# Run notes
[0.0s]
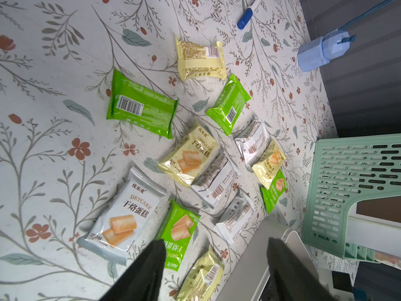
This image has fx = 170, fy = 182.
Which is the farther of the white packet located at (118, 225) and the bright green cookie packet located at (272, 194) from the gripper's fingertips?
The bright green cookie packet

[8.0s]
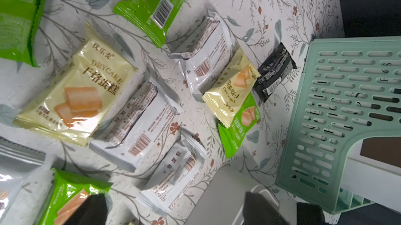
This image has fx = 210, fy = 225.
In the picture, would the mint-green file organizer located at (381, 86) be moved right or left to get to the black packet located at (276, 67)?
Left

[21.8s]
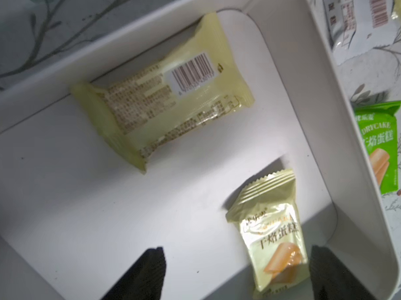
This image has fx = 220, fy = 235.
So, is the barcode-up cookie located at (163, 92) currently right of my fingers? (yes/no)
No

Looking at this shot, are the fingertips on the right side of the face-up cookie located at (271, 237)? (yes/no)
No

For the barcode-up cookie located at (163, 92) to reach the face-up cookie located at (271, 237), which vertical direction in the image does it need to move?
Down

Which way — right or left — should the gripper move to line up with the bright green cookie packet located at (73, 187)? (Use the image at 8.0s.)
Left

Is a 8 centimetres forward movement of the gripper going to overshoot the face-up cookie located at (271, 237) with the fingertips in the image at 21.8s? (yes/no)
Yes

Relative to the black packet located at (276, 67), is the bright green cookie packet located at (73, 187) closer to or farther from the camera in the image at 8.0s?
Closer

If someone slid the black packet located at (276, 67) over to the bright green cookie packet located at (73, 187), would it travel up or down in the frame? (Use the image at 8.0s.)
Down

